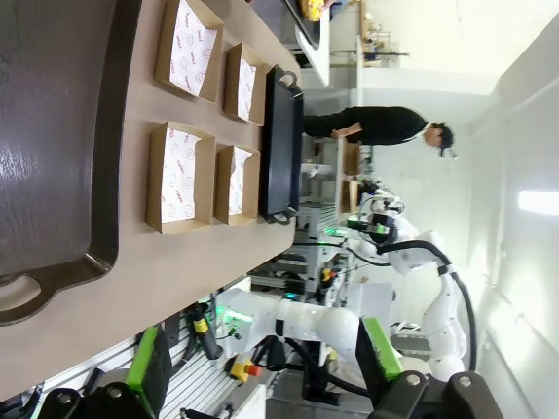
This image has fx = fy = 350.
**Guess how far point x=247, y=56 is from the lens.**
approximately 0.701 m

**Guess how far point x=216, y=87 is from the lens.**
approximately 0.550 m

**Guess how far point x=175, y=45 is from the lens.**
approximately 0.463 m

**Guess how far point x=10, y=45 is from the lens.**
approximately 0.217 m

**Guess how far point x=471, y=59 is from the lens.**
approximately 3.563 m

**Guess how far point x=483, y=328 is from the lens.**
approximately 3.588 m

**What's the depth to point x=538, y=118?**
approximately 2.452 m

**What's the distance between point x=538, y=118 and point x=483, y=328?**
approximately 2.501 m

